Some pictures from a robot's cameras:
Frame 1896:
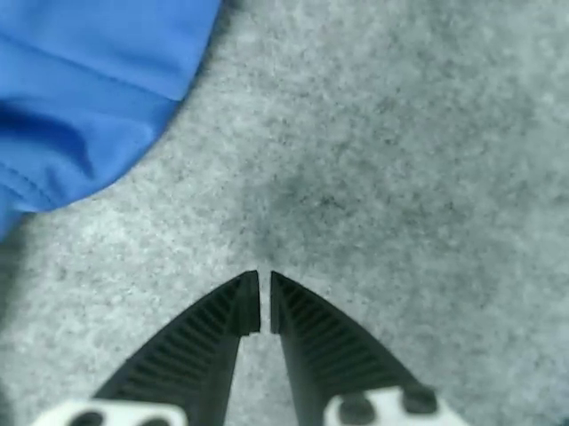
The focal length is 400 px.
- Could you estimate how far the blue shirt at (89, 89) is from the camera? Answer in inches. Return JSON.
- {"answer_in": 3.9}
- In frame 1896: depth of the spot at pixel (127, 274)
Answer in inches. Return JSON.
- {"answer_in": 5.2}
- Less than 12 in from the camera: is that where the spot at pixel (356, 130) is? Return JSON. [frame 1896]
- {"answer": true}
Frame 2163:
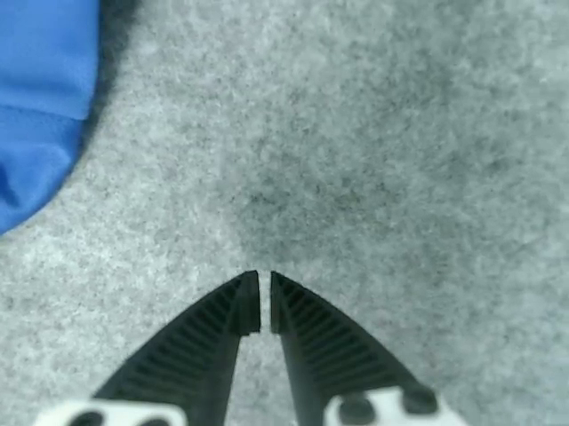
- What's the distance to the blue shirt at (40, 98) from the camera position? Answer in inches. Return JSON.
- {"answer_in": 4.1}
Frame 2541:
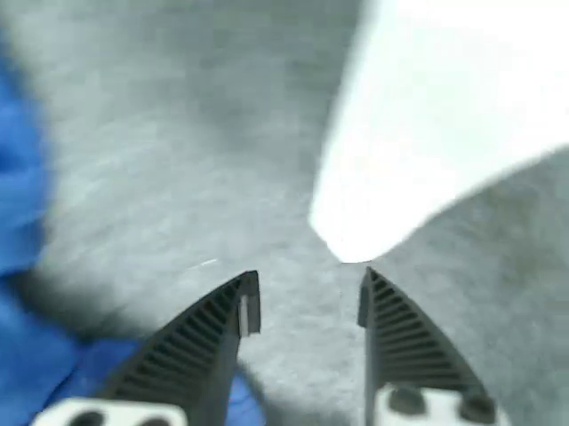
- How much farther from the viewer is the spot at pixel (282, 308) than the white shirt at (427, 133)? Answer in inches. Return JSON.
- {"answer_in": 1.2}
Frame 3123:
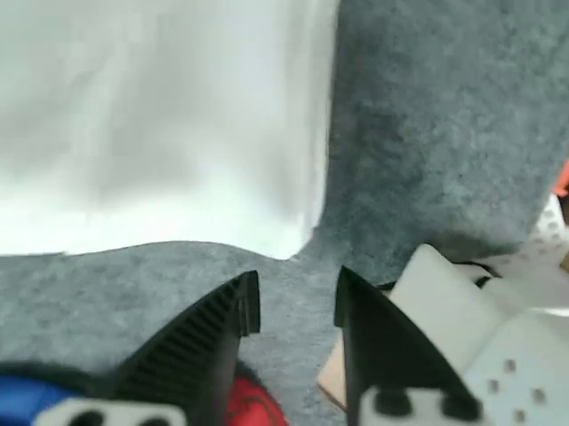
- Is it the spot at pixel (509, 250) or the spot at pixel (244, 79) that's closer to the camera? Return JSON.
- {"answer": "spot at pixel (244, 79)"}
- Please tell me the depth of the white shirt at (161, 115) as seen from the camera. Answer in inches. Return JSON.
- {"answer_in": 5.4}
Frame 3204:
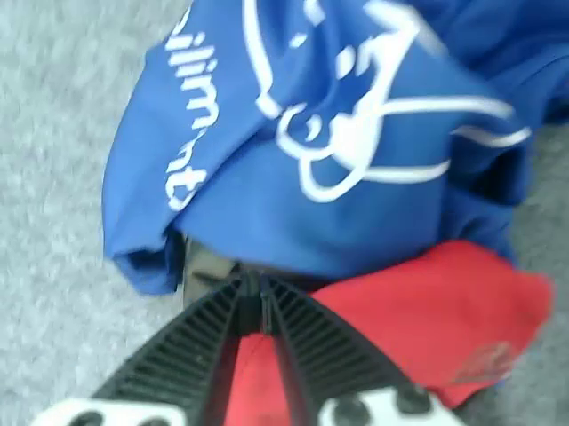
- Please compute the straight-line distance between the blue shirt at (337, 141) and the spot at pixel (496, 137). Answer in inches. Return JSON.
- {"answer_in": 1.9}
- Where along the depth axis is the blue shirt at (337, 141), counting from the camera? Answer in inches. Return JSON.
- {"answer_in": 5.6}
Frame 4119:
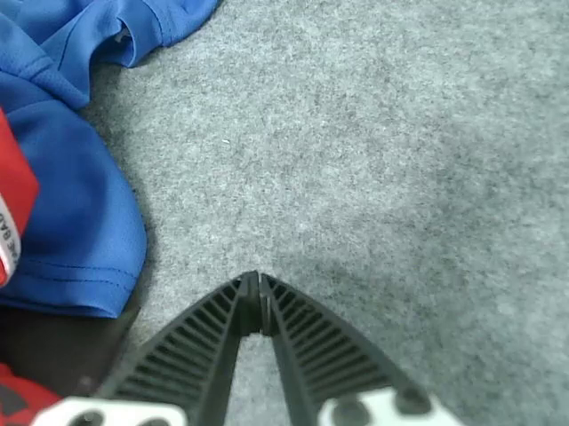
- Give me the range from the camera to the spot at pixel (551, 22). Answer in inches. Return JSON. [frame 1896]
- {"answer_in": 4.8}
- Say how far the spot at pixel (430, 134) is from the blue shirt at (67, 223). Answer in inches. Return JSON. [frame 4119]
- {"answer_in": 6.3}
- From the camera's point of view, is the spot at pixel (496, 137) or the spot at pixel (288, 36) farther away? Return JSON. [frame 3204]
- {"answer": "spot at pixel (288, 36)"}
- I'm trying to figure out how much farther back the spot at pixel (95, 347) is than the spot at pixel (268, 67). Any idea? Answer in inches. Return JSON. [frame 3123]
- {"answer_in": 1.4}
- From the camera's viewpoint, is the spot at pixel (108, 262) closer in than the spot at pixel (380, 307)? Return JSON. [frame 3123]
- {"answer": false}
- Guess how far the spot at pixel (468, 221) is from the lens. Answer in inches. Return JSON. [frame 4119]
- {"answer_in": 6.5}
